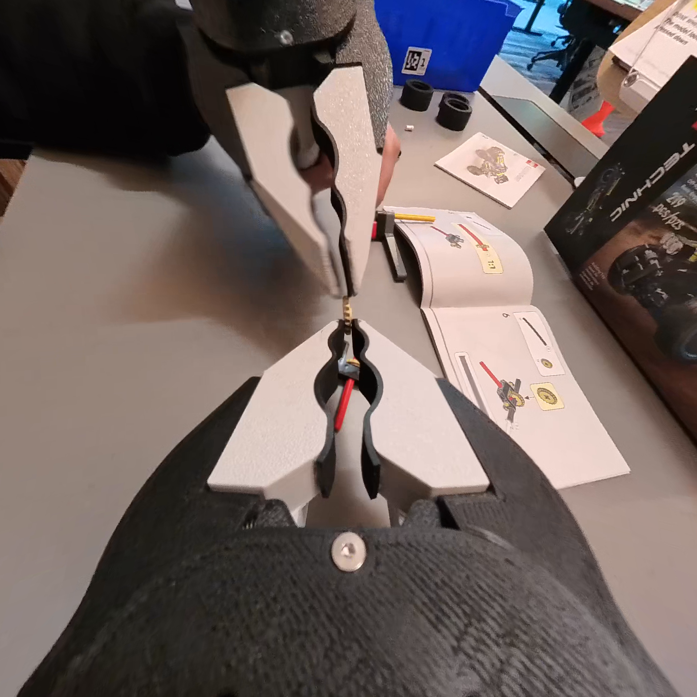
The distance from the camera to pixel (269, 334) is 19.1cm.
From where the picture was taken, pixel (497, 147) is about 39.3cm away.
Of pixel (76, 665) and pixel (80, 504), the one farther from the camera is pixel (80, 504).
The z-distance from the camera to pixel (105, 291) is 18.6cm.
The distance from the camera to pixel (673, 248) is 20.8cm.
